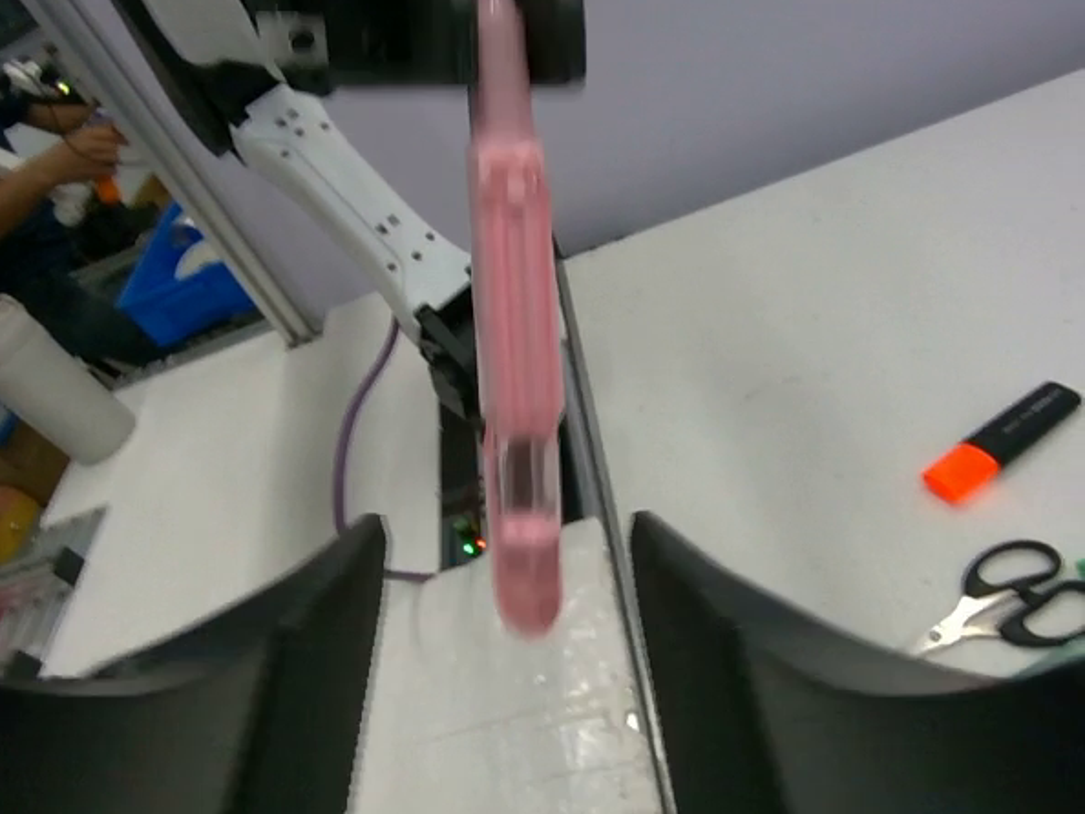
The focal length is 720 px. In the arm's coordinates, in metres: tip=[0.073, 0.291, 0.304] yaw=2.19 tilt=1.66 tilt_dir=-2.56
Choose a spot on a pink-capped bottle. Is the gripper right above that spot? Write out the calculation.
Pink-capped bottle: pixel (514, 280)
Spot straight below the gripper: below the picture
Gap right in the picture ≈ 0.020 m
Gap up in the picture ≈ 0.006 m
Picture right, in the arm's axes = (cos(yaw), sin(yaw)) = (cos(2.19), sin(2.19)) = (-0.580, 0.814)
Picture up, in the arm's axes = (-sin(yaw), cos(yaw)) = (-0.814, -0.580)
Move = gap right × picture right + gap up × picture up = 0.020 × (-0.580, 0.814) + 0.006 × (-0.814, -0.580) = (-0.016, 0.013) m
Target = tip + move = (0.073, 0.291) + (-0.016, 0.013) = (0.057, 0.304) m
Distance to move = √((-0.016)² + 0.013²) = 0.021 m
Lined up (within 0.02 m)? 0.021 ≥ 0.02, so no
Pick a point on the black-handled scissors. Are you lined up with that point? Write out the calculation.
Black-handled scissors: pixel (1034, 590)
Spot straight below the gripper: below the picture
Gap right in the picture ≈ 0.173 m
Gap up in the picture ≈ 0.108 m
Picture right, in the arm's axes = (cos(yaw), sin(yaw)) = (cos(2.19), sin(2.19)) = (-0.580, 0.814)
Picture up, in the arm's axes = (-sin(yaw), cos(yaw)) = (-0.814, -0.580)
Move = gap right × picture right + gap up × picture up = 0.173 × (-0.580, 0.814) + 0.108 × (-0.814, -0.580) = (-0.188, 0.078) m
Target = tip + move = (0.073, 0.291) + (-0.188, 0.078) = (-0.115, 0.369) m
Distance to move = √((-0.188)² + 0.078²) = 0.204 m
Lined up (within 0.02 m)? 0.204 ≥ 0.02, so no
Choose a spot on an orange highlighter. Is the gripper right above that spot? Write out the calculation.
Orange highlighter: pixel (1018, 429)
Spot straight below the gripper: below the picture
Gap right in the picture ≈ 0.206 m
Gap up in the picture ≈ 0.202 m
Picture right, in the arm's axes = (cos(yaw), sin(yaw)) = (cos(2.19), sin(2.19)) = (-0.580, 0.814)
Picture up, in the arm's axes = (-sin(yaw), cos(yaw)) = (-0.814, -0.580)
Move = gap right × picture right + gap up × picture up = 0.206 × (-0.580, 0.814) + 0.202 × (-0.814, -0.580) = (-0.284, 0.051) m
Target = tip + move = (0.073, 0.291) + (-0.284, 0.051) = (-0.211, 0.342) m
Distance to move = √((-0.284)² + 0.051²) = 0.289 m
Lined up (within 0.02 m)? 0.289 ≥ 0.02, so no
